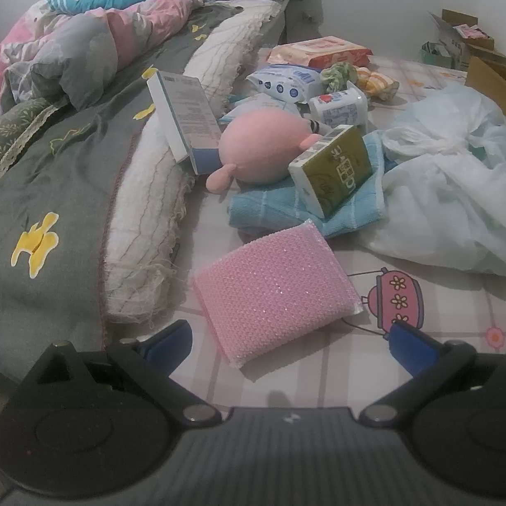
Give a pixel on a wipes pack, and its distance along the optical axis in mm. (319, 50), 491 mm
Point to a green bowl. I can't find the green bowl in this picture.
Give a pixel on a pink sponge, and its distance along the optical axis in mm. (274, 290), 225 mm
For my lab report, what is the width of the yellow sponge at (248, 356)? This photo doesn't show any yellow sponge.
